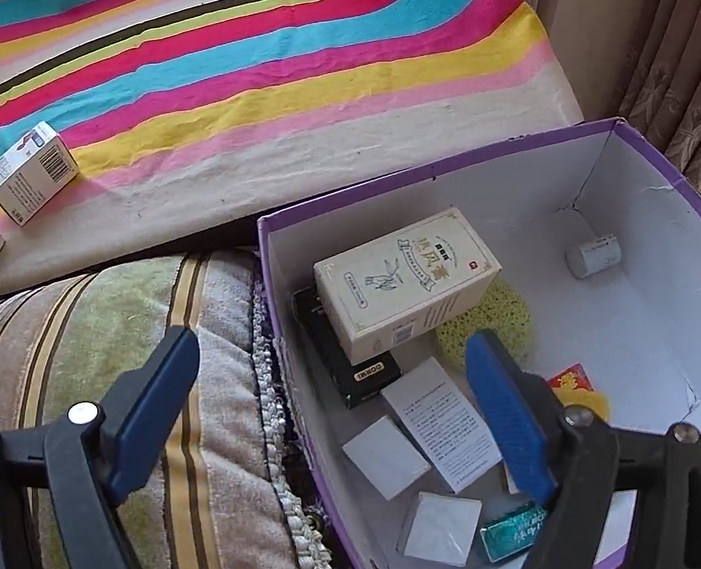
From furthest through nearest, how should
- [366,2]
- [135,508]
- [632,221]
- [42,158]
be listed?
[366,2] → [632,221] → [42,158] → [135,508]

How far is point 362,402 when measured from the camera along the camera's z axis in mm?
264

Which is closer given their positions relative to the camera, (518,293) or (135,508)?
(135,508)

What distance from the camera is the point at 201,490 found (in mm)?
124

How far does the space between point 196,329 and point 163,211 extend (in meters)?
0.093

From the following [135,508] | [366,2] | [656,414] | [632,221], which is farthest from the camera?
[366,2]

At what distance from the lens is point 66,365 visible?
0.143 m

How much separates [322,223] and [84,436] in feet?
0.632

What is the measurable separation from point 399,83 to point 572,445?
0.294m

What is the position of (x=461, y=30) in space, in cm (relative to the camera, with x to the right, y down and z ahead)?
(11.0, -23.7, 32.6)

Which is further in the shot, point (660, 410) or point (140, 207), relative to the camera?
point (660, 410)

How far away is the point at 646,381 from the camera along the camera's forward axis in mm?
270

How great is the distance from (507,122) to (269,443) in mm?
260

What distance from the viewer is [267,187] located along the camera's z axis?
0.240 meters

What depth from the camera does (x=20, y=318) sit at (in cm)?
16.6

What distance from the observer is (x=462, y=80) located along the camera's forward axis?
29.5cm

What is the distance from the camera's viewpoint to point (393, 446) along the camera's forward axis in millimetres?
229

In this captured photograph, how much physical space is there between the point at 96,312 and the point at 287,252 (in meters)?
0.120

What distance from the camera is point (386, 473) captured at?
0.727 ft

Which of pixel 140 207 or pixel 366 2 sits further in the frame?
pixel 366 2

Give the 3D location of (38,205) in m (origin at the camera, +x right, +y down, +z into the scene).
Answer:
(-0.230, -0.049, 0.235)

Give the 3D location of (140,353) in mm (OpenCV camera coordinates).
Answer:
(-88, 32, 156)

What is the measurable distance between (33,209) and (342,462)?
0.912 feet
